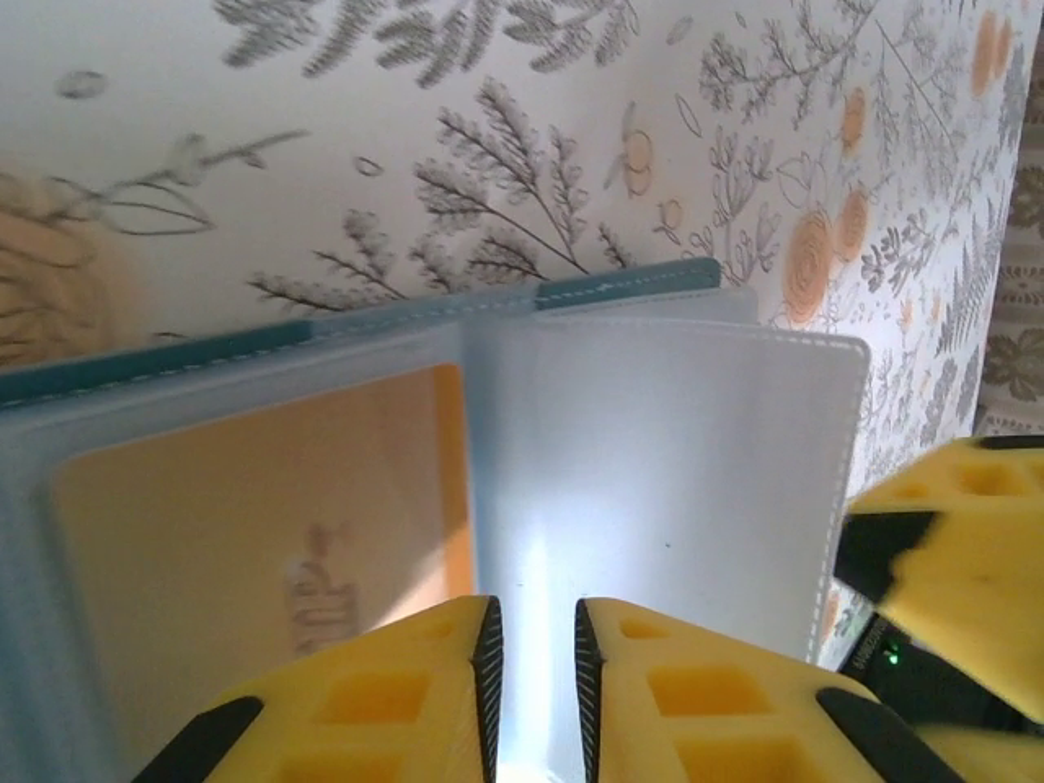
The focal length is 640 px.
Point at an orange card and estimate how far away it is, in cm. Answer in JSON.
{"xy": [245, 542], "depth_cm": 7.9}
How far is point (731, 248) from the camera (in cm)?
17.9
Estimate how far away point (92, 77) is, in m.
0.07
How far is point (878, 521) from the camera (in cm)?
11.5
